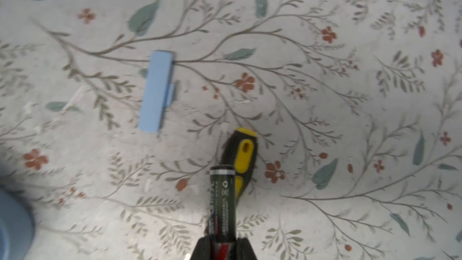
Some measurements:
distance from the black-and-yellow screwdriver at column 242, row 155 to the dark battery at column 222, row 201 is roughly 2in
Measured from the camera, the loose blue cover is 6in away.
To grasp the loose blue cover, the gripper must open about 1in.
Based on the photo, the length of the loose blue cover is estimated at 2in.
